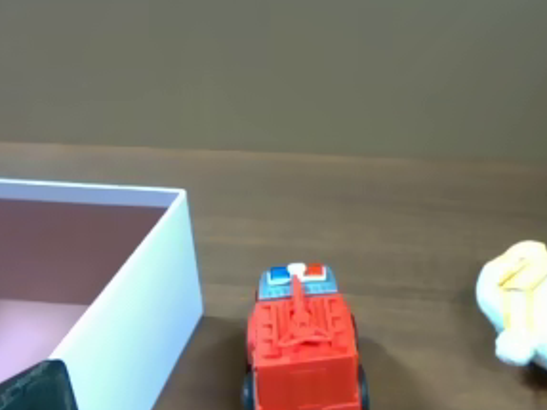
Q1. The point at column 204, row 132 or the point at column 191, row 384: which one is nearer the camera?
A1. point at column 191, row 384

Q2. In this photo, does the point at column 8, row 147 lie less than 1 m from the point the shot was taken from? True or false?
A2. true

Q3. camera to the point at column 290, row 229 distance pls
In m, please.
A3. 0.511

